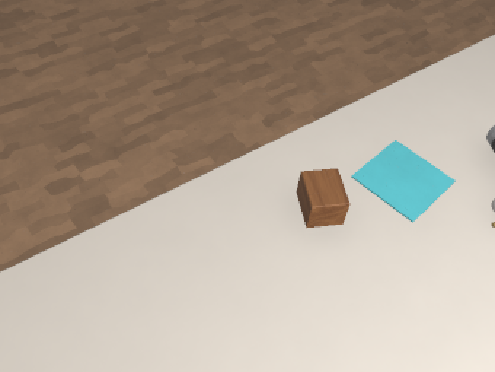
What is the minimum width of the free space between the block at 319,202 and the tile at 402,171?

Approximately 35 mm

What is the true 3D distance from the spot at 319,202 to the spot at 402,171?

Approximately 155 mm

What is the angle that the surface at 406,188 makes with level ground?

Approximately 0 deg

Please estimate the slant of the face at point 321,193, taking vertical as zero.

Approximately 90 deg

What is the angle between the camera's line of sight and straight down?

Approximately 39 deg

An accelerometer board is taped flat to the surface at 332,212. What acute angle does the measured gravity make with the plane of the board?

Approximately 2 deg

